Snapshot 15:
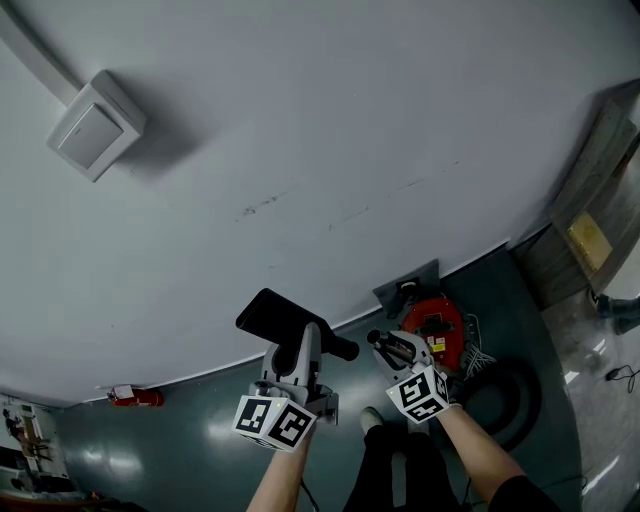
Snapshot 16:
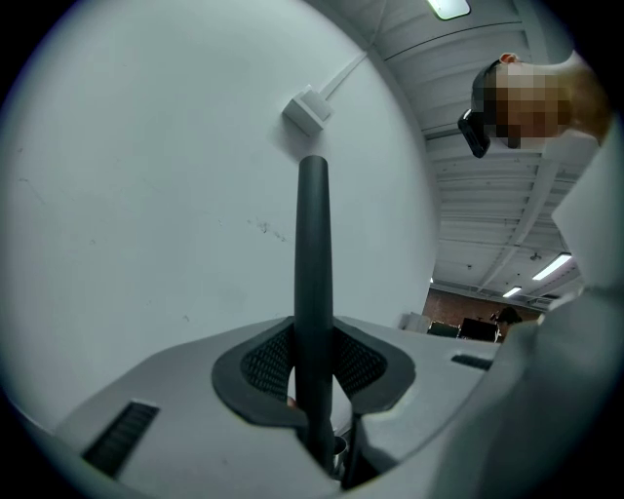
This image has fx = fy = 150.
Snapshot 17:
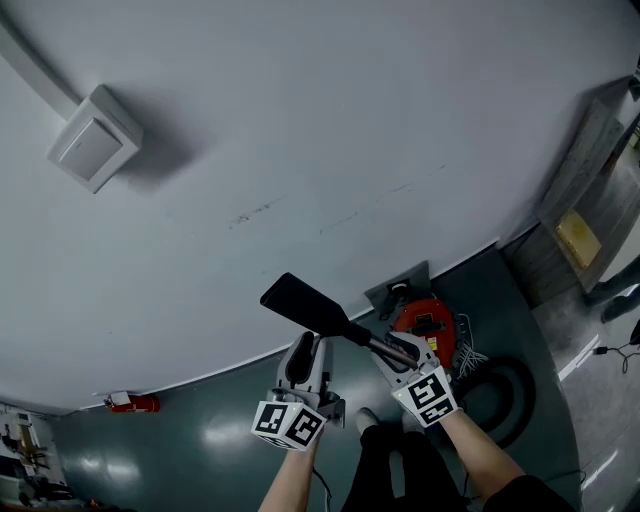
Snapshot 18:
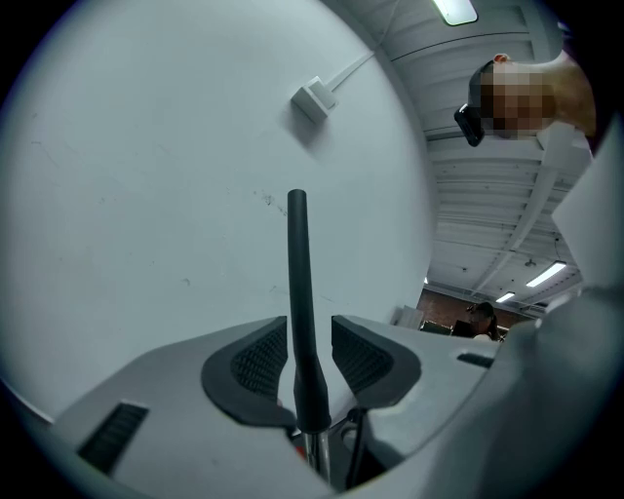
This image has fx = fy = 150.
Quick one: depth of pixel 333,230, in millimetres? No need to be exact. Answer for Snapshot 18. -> 379 millimeters
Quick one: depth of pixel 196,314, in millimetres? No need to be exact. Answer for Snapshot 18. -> 202 millimeters
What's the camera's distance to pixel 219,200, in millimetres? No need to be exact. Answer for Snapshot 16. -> 197 millimeters
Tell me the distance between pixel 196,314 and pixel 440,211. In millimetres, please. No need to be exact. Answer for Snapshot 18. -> 2953 millimeters
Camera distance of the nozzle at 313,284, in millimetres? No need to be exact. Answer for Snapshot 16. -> 99 millimeters
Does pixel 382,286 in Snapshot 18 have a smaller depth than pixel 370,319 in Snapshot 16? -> no
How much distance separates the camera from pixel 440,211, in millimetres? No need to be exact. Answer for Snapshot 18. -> 1923 millimeters
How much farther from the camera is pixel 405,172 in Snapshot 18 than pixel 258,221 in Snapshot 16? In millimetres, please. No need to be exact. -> 434 millimeters
